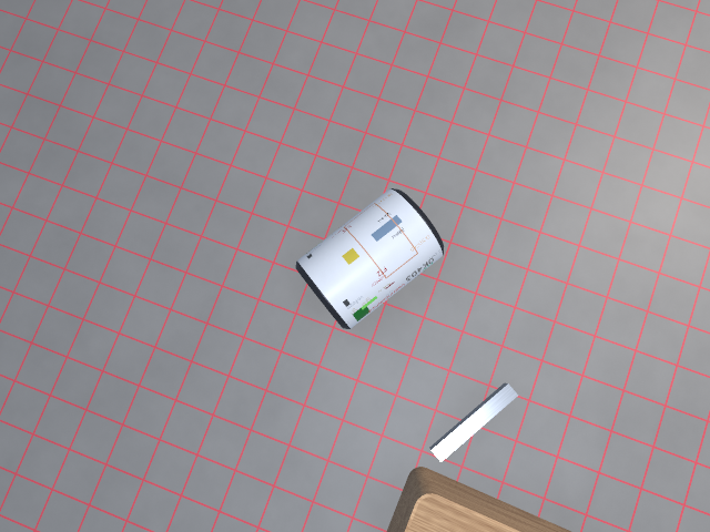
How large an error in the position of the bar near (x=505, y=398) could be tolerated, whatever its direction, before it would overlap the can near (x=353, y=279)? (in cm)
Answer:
about 12 centimeters
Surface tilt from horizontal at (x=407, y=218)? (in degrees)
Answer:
about 2°
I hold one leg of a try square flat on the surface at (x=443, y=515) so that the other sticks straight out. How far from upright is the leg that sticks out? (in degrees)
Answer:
about 0°
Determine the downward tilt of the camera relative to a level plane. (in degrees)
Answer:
about 80°
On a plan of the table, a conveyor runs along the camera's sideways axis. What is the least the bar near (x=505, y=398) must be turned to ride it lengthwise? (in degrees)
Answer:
about 40°
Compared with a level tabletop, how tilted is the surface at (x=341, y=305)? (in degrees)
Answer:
about 33°
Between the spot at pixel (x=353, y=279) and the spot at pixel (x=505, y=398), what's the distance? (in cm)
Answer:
about 17 centimeters
